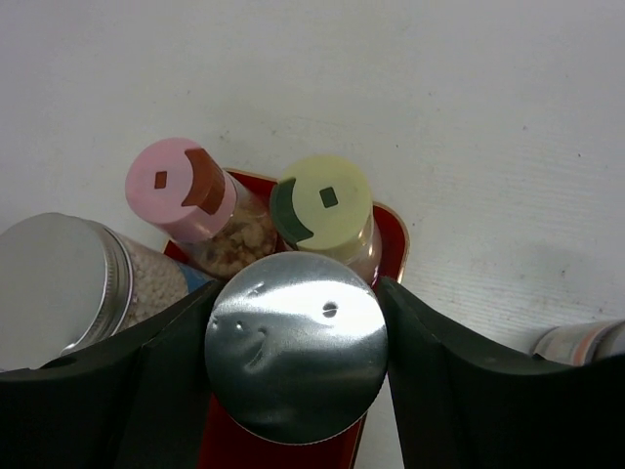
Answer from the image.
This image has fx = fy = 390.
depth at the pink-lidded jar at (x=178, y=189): 185 mm
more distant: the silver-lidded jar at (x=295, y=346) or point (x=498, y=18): point (x=498, y=18)
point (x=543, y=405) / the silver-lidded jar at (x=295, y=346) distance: 76 mm
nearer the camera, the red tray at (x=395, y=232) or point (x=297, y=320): point (x=297, y=320)
